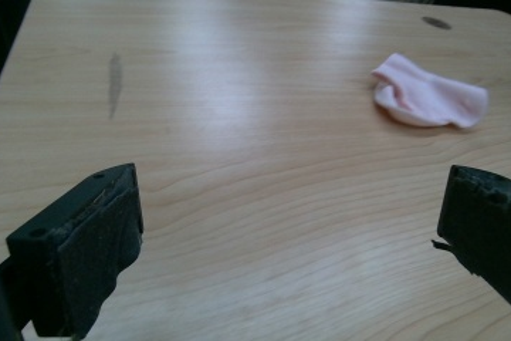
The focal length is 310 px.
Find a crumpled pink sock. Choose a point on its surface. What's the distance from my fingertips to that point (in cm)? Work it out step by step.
Where the fingertips would meet: at (284, 191), depth ≈ 11.4 cm
Crumpled pink sock: at (429, 97), depth ≈ 26.8 cm
Forward = object depth − fingertip depth = 26.8 − 11.4 = 15.4 cm
Right of the fingertips ≈ 14.0 cm
Down from the fingertips ≈ -7.2 cm
Total distance = √(forward² + right² + down²) = √(15.4² + 14.0² + (-7.2)²) = 22.0 cm
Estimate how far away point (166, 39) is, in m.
0.29
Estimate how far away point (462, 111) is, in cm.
26.8
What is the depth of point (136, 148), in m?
0.19
